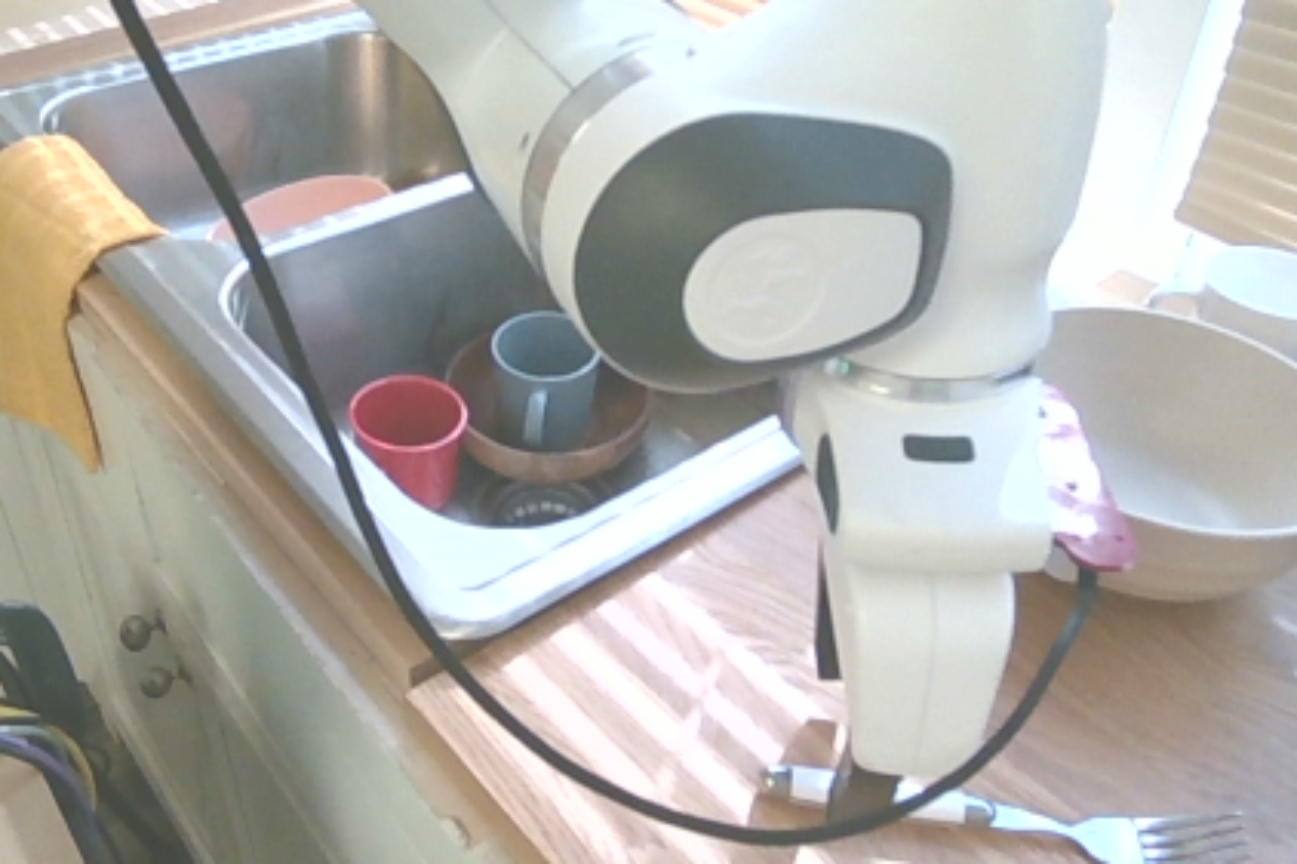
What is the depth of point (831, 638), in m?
0.55
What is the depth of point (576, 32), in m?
0.39
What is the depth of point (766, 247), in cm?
32.0
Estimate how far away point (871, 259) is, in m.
0.33
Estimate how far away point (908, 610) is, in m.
0.37
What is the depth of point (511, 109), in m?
0.39
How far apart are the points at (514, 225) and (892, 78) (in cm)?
12.3
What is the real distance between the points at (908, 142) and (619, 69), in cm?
8.4
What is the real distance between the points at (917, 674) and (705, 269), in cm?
15.3
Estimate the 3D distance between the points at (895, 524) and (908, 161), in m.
0.11
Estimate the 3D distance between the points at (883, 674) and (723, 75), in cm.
19.0
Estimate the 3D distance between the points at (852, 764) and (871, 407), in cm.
15.1
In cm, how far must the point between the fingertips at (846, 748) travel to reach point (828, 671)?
4.1
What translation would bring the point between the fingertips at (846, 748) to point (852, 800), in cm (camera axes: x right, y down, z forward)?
-1.4, 0.2, -5.9
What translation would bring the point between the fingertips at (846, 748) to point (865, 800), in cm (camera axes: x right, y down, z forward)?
-0.9, 0.2, -6.0
